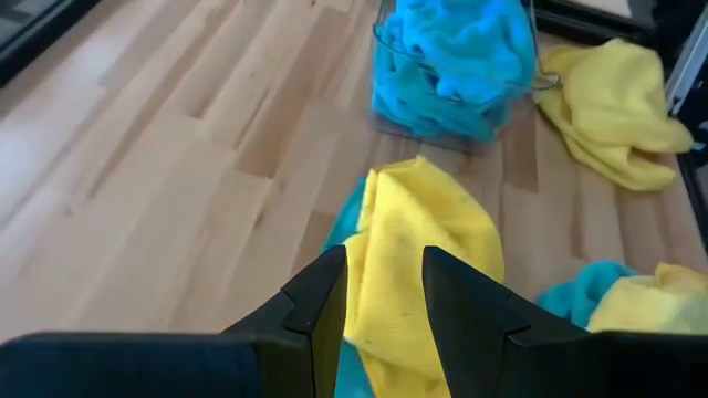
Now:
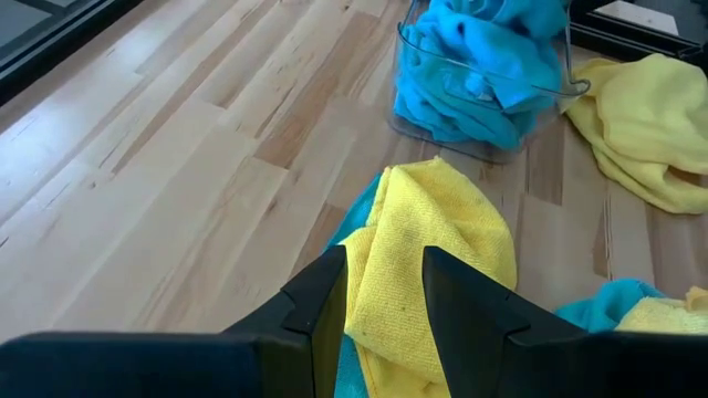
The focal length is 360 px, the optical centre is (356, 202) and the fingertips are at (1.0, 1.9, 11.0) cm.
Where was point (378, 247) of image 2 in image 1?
[373, 254]
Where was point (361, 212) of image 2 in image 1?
[350, 216]
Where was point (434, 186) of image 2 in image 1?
[419, 187]
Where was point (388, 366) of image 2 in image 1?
[392, 368]
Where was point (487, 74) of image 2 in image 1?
[460, 73]
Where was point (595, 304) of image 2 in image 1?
[576, 287]
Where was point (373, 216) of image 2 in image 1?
[363, 220]
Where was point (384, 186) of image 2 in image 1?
[372, 190]
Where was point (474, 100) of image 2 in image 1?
[450, 98]
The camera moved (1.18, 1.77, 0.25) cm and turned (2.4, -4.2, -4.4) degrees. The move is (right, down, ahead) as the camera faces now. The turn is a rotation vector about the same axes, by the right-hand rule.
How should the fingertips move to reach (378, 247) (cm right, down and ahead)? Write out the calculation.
Same point in image 1: (373, 254)
Lens distortion: small
Corrected for the turn = (373, 254) rotated by (-2.4, 4.2, 4.4) degrees = (395, 272)
Parallax in y = 272 − 247 = 25 px
Pixels from centre = 272 − 202 = 70 px
Depth = (focal length × move down − pixels from centre × move ahead) / parallax = (360 × 1.77 − 70 × 0.25) / 25 = (637.2 − 17.5) / 25 = 619.7 / 25 = 24.8 cm
Right of the camera = (x − centre x) × depth / focal length = (378 − 356) × 24.8 / 360 = 1.5 cm
Down from the camera = (y − centre y) × depth / focal length = (247 − 202) × 24.8 / 360 = 3.1 cm
Offset = (right, down, depth) − fingertips = (1.5, 3.1, 24.8) − (1.0, 1.9, 11.0) = (0.5, 1.2, 13.8) cm
Between the fingers? no
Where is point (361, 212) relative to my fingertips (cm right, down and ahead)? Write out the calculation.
Same point in image 1: (350, 216)
Lens distortion: small
Corrected for the turn = (350, 216) rotated by (-2.4, 4.2, 4.4) degrees = (375, 232)
Parallax in y = 232 − 212 = 20 px
Pixels from centre = 232 − 202 = 30 px
Depth = (focal length × move down − pixels from centre × move ahead) / parallax = (360 × 1.77 − 30 × 0.25) / 20 = (637.2 − 7.5) / 20 = 629.7 / 20 = 31.5 cm
Right of the camera = (x − centre x) × depth / focal length = (361 − 356) × 31.5 / 360 = 0.4 cm
Down from the camera = (y − centre y) × depth / focal length = (212 − 202) × 31.5 / 360 = 0.9 cm
Offset = (right, down, depth) − fingertips = (0.4, 0.9, 31.5) − (1.0, 1.9, 11.0) = (-0.6, -1.0, 20.5) cm
Between the fingers? no
